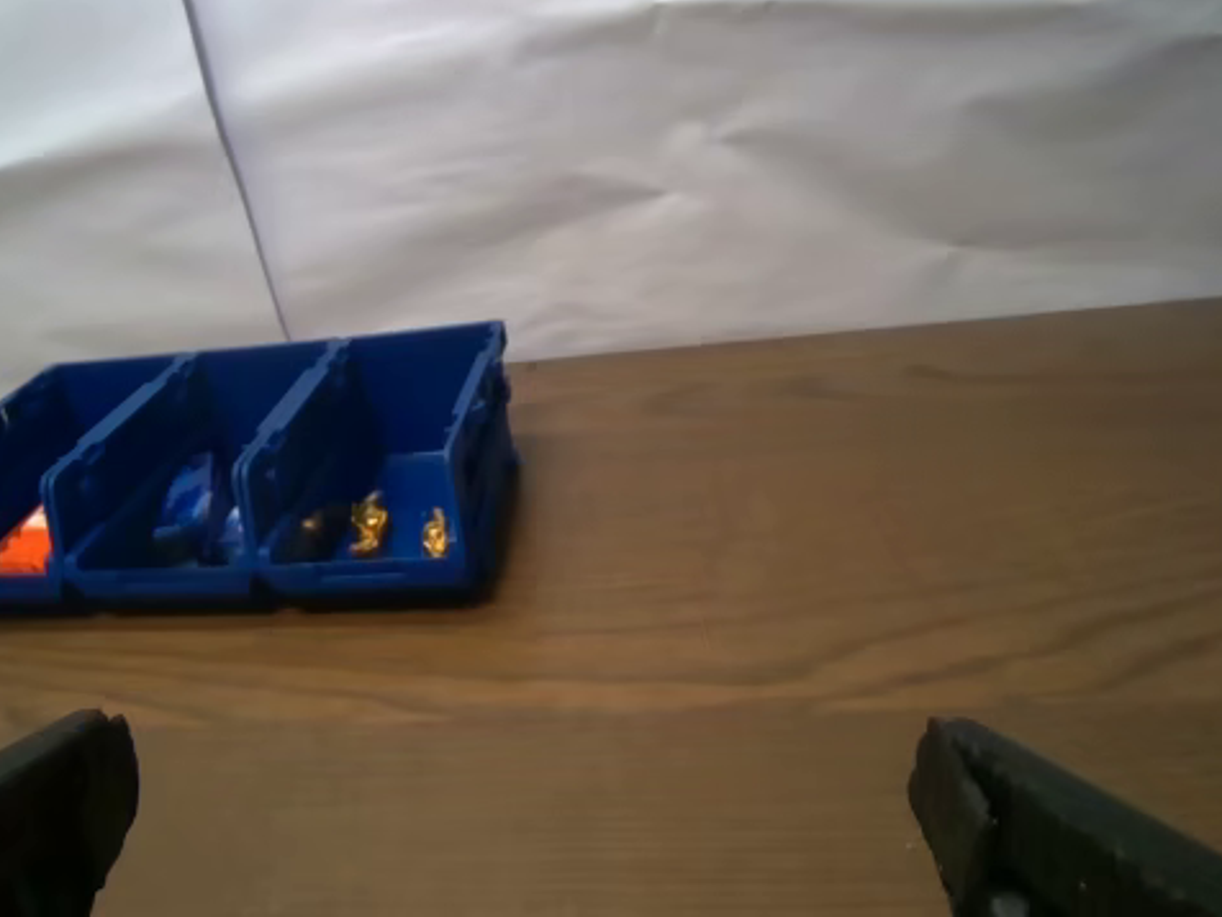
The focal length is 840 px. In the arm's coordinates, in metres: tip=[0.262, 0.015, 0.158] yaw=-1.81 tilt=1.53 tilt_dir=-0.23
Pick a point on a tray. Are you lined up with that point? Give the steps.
Tray: pixel (204, 584)
Spot straight below the gripper: below the image
Gap right in the image ≈ -0.183 m
Gap up in the image ≈ 0.235 m
Image right, in the arm's axes = (cos(yaw), sin(yaw)) = (cos(-1.81), sin(-1.81)) = (-0.237, -0.972)
Image up, in the arm's axes = (-sin(yaw), cos(yaw)) = (0.972, -0.237)
Move = gap right * image right + gap up * image up = -0.183 * (-0.237, -0.972) + 0.235 * (0.972, -0.237) = (0.272, 0.122) m
New position = tip + move = (0.262, 0.015) + (0.272, 0.122) = (0.534, 0.137) m
Distance to move = sqrt(0.272^2 + 0.122^2) = 0.298 m
Lined up (within 0.02 m)? 0.298 >= 0.02, so no
